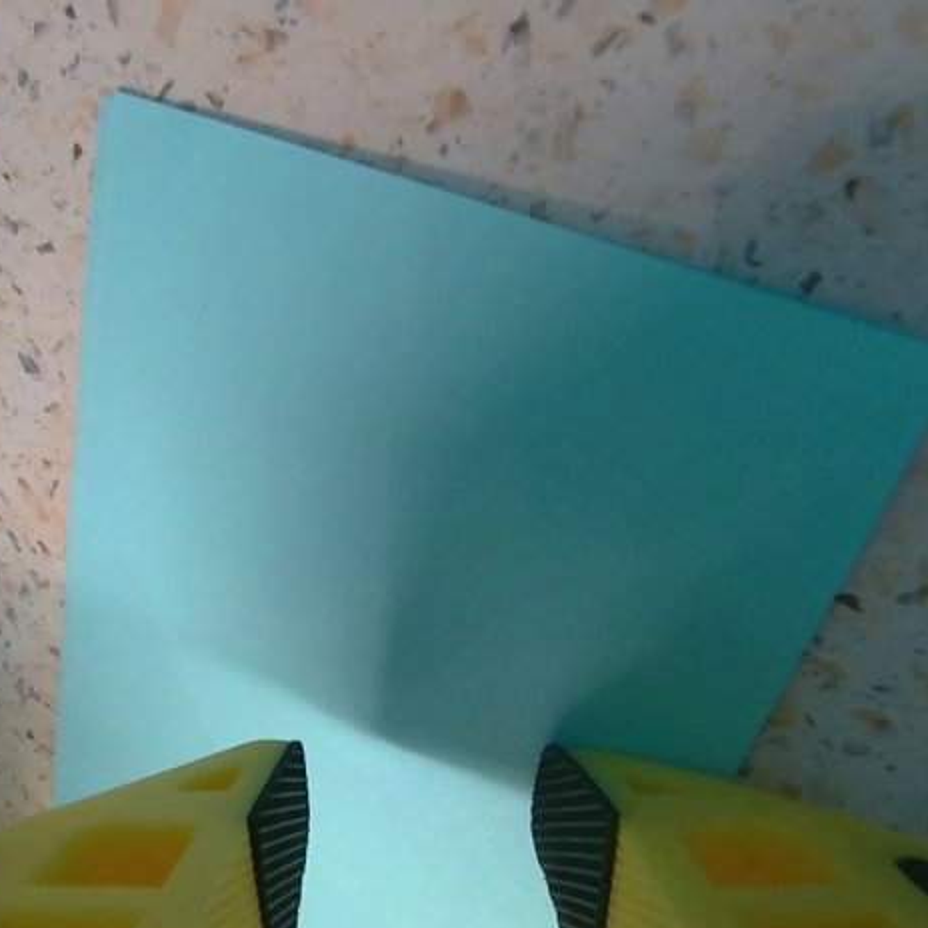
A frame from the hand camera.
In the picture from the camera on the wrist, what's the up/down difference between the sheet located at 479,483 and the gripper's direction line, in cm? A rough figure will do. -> Up: 3 centimeters.
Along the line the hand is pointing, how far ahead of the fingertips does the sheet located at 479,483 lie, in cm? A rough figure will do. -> Roughly 1 centimeter.
